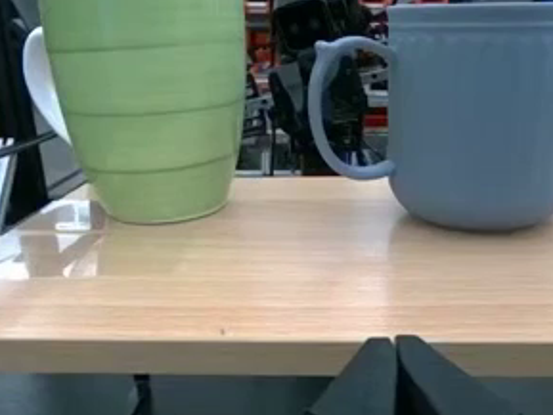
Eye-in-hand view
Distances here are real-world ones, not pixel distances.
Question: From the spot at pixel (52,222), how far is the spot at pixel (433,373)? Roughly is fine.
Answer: Approximately 255 millimeters.

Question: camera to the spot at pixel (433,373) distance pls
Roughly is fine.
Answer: 84 millimeters, roughly.

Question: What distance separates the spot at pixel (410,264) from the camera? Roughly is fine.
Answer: Its depth is about 236 millimeters.

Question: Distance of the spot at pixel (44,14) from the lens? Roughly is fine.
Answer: Estimated at 275 millimeters.

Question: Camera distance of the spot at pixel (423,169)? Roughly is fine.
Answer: The depth is 258 millimeters.

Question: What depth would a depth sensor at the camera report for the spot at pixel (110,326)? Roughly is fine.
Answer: Its depth is about 203 millimeters.

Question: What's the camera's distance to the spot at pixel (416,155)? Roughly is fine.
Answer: I'd say 259 millimeters.

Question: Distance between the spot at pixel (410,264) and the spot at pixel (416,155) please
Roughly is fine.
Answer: ~50 millimeters

